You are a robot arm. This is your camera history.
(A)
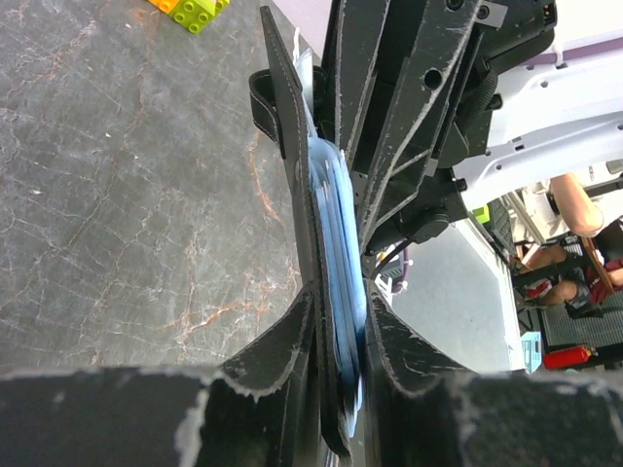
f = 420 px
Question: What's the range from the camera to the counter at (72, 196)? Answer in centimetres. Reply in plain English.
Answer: Along the camera's viewing axis, the counter at (72, 196) is 28.5 centimeters out.

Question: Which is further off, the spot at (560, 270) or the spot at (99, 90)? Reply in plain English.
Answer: From the camera's viewpoint, the farther of the spot at (560, 270) and the spot at (99, 90) is the spot at (560, 270).

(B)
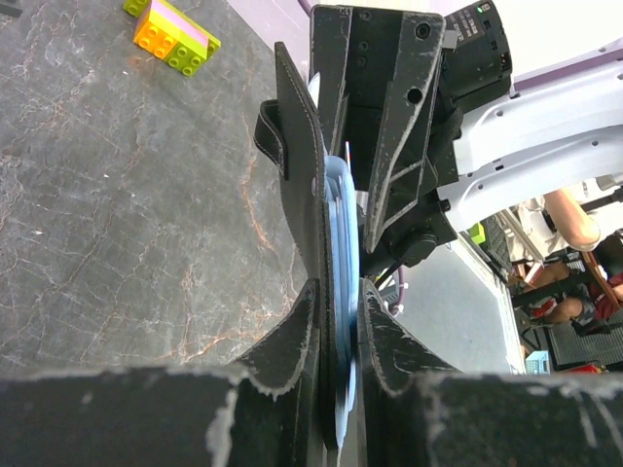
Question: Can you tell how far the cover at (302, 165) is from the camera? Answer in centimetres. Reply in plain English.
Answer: The range from the camera to the cover at (302, 165) is 15.5 centimeters.

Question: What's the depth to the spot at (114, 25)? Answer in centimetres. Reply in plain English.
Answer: The camera sees the spot at (114, 25) at a depth of 42.1 centimeters.

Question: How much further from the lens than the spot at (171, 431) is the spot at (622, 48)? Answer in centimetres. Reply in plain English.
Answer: The depth gap between the spot at (171, 431) and the farther spot at (622, 48) is 27.9 centimeters.

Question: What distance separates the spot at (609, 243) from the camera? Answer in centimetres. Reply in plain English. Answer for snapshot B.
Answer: From where the picture was taken, the spot at (609, 243) is about 316.1 centimeters away.

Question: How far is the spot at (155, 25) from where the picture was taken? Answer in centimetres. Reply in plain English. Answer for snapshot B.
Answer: In camera coordinates, the spot at (155, 25) has a depth of 42.1 centimeters.

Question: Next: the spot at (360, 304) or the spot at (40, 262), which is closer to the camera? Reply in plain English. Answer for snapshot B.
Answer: From the camera's viewpoint, the closer of the spot at (360, 304) and the spot at (40, 262) is the spot at (360, 304).

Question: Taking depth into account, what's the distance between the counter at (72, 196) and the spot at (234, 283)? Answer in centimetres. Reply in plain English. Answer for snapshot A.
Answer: The distance from the counter at (72, 196) to the spot at (234, 283) is 13.3 centimeters.

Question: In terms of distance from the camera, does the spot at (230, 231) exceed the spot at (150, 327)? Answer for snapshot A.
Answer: yes

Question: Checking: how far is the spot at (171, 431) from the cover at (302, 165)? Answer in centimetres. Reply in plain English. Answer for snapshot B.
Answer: Between the spot at (171, 431) and the cover at (302, 165), the distance is 12.9 centimeters.

